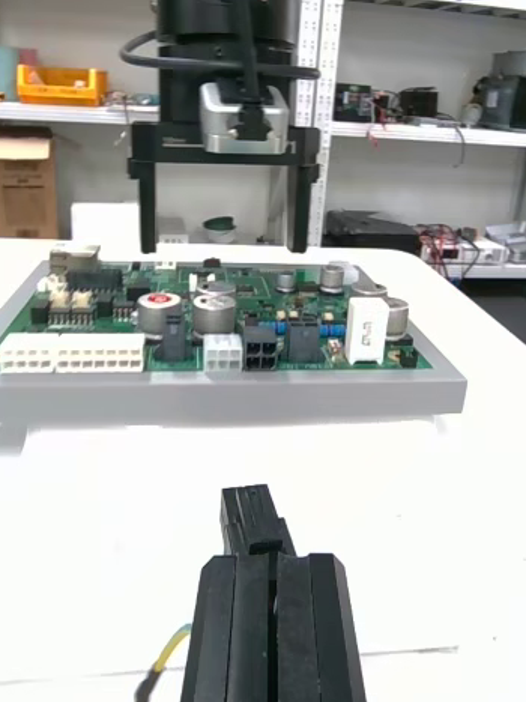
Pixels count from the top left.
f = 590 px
The spot at pixel (185,137) is at a depth of 13.1 inches.
Seen from the camera, the spot at pixel (498,357) lies at a depth of 25.0 inches.
From the lens, the spot at pixel (133,583) is about 11.3 inches away.
Along the camera's viewing axis, the spot at pixel (149,375) is 8.9 inches out.
The photo places the spot at pixel (483,215) at a depth of 121.4 inches.
The spot at pixel (139,81) is at a depth of 106.4 inches.
Measured from the camera, the spot at pixel (484,179) is 118.1 inches away.
